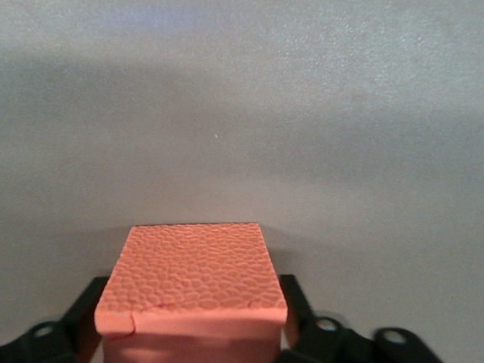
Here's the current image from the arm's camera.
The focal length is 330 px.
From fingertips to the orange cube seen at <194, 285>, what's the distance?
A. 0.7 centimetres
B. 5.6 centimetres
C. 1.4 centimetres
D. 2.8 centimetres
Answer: B
